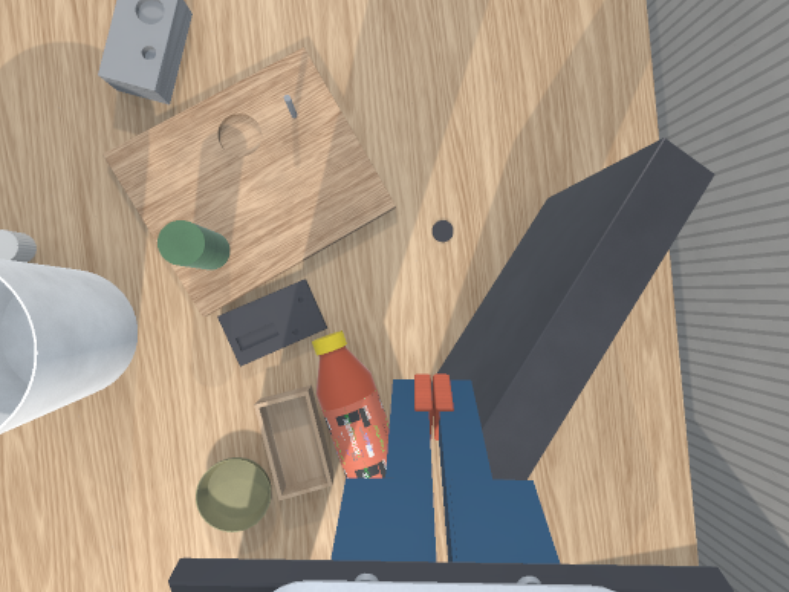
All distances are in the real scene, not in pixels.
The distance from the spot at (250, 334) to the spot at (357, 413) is 0.13 metres.
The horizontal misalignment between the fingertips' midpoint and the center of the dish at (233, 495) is 0.21 metres.
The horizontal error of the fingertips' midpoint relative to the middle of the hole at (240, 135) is 0.24 metres.
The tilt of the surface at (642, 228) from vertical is 90°.
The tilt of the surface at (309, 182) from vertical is 90°.
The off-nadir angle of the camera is 4°.
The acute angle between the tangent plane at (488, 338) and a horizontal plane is 90°.
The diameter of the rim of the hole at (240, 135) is 0.04 metres.
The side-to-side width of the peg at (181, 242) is 0.04 metres.
